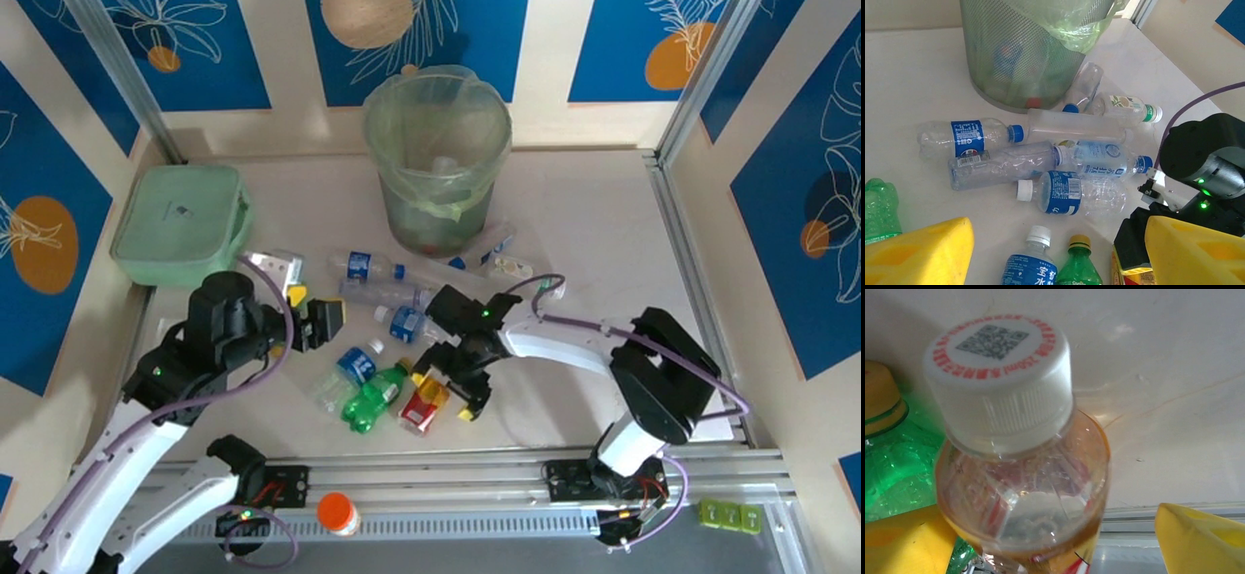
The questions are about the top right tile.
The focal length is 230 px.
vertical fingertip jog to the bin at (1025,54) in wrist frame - up 41 millimeters
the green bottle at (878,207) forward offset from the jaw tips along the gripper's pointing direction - 131 millimeters
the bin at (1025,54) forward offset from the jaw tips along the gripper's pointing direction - 287 millimeters
